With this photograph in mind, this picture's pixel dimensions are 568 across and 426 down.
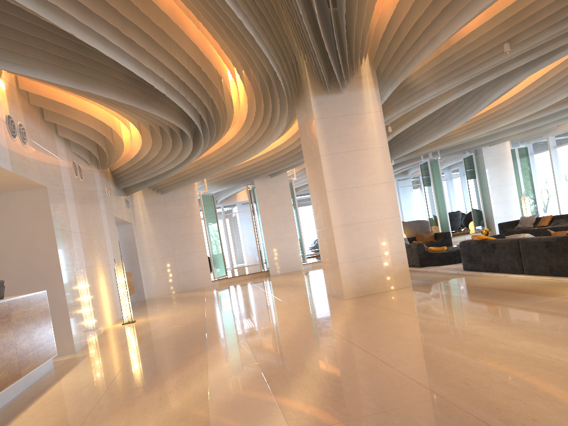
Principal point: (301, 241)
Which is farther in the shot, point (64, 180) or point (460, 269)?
point (460, 269)

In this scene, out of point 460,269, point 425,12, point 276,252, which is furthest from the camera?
point 276,252

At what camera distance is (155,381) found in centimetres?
490

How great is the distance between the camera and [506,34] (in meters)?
7.63

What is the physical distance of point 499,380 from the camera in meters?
3.31

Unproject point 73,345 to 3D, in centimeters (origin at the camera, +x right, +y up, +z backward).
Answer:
(-350, -161, -758)

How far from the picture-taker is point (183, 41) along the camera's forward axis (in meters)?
6.40

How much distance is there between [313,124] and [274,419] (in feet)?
20.0

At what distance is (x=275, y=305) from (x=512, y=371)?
6.15 m

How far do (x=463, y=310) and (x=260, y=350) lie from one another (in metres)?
2.43

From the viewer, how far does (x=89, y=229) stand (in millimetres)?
9989

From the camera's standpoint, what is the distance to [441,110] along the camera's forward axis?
1317 centimetres

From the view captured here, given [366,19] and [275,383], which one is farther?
[366,19]

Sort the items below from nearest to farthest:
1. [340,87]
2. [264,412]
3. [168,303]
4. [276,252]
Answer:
1. [264,412]
2. [340,87]
3. [168,303]
4. [276,252]

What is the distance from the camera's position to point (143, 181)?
1514 centimetres

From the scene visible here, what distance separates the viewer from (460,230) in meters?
24.8

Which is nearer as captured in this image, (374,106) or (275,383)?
(275,383)

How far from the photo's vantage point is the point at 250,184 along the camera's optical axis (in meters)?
18.2

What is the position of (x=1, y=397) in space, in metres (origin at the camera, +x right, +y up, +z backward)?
(-3.02, -1.58, -4.97)

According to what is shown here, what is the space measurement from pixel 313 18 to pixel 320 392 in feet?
15.4

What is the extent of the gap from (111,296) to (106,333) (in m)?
1.84

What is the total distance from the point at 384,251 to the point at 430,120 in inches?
275

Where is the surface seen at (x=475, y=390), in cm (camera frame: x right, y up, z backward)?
(114, -97, -320)
